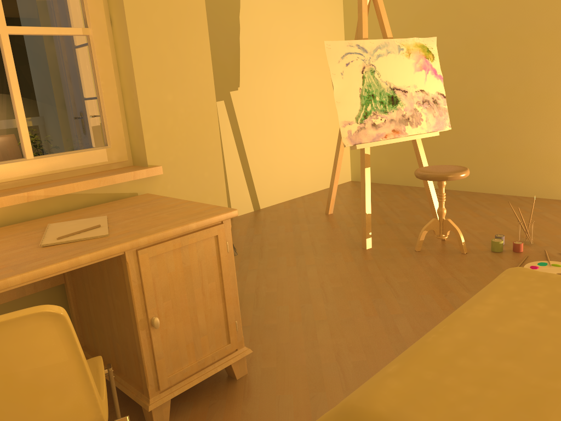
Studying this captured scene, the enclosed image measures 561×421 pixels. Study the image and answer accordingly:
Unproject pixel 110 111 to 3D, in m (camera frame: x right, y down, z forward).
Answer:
(-0.82, -0.48, 2.34)

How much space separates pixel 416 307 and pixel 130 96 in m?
1.78

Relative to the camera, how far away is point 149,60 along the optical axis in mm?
2314

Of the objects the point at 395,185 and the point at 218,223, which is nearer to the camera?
the point at 218,223

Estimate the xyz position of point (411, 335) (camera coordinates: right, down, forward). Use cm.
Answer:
(61, 58, 225)

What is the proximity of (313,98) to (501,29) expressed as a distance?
1.90 m

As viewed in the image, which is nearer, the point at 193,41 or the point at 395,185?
the point at 193,41

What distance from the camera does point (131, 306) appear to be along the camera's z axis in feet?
5.43

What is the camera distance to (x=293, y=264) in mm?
3282

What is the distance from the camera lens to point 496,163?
4620 mm

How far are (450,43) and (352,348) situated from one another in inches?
141

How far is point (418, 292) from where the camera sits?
2698 mm

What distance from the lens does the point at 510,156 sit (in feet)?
14.8

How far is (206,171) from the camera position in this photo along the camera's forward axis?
103 inches

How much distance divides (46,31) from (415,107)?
8.29ft

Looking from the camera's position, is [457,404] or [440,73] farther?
[440,73]

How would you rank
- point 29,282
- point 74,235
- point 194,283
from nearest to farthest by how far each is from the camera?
point 29,282, point 74,235, point 194,283

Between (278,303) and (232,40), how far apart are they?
2.68 m

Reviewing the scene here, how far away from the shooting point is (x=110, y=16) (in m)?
2.30

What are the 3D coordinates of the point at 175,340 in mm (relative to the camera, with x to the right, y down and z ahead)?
(-385, 473, 1775)

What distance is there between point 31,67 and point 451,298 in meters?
2.32

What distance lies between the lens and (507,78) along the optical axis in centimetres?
438

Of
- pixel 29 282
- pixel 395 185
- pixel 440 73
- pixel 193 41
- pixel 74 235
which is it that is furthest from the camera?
pixel 395 185
